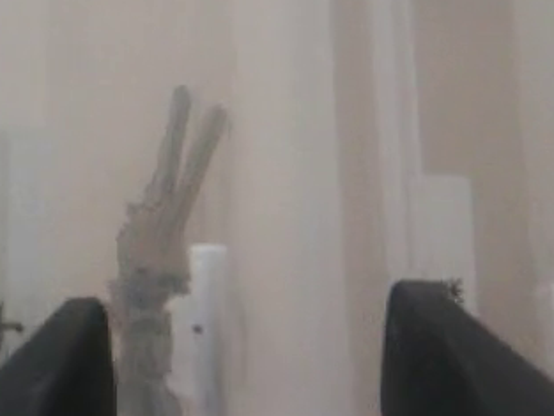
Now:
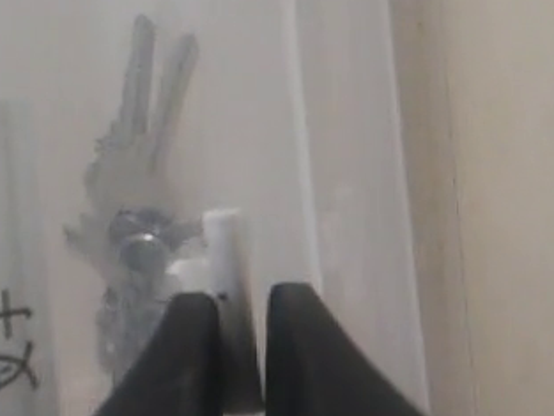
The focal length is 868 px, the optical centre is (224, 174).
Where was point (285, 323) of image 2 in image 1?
on the gripper
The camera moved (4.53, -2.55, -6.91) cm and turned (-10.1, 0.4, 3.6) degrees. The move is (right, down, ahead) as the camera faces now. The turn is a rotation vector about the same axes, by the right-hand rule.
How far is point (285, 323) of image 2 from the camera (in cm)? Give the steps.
Match in image 1: it moves with the camera, so can't triangulate
Depth by eye ≈ 10.8 cm
